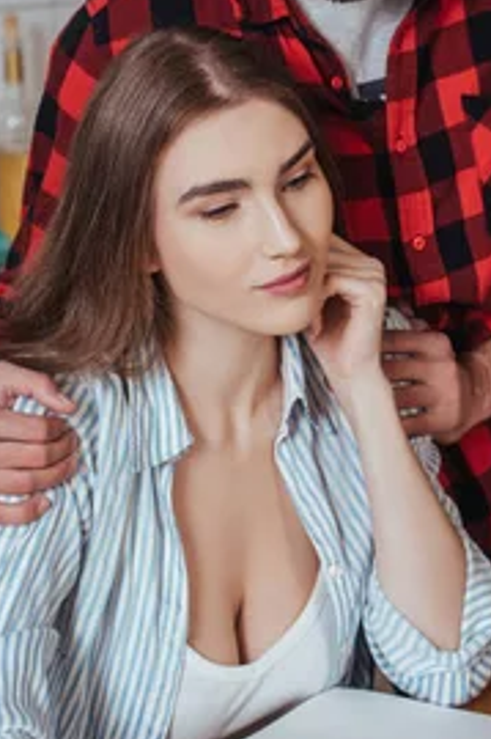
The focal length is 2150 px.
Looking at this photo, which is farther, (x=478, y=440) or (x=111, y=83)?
(x=478, y=440)

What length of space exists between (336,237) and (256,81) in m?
0.18

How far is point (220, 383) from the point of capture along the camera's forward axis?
67.9 inches

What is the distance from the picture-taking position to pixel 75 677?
1631 mm

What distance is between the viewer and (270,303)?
63.9 inches

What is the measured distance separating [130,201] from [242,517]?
0.27 m

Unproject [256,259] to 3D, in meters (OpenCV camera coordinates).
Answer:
(0.01, -0.08, 1.61)

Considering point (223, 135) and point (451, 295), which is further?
point (451, 295)

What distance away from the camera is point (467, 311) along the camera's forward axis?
78.3 inches

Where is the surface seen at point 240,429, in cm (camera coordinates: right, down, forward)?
(0, 5, 174)

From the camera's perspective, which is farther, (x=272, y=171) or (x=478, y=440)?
(x=478, y=440)

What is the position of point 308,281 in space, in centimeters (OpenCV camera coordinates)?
(5, -7, 163)

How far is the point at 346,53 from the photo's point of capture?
1.89m

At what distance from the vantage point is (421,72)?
1893 millimetres

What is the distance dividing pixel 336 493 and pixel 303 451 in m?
0.04

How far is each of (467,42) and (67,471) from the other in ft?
1.90

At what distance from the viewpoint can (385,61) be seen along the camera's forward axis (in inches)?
74.6

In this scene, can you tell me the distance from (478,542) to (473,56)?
46 cm

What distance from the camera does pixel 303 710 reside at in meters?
1.63

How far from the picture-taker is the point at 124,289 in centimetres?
166
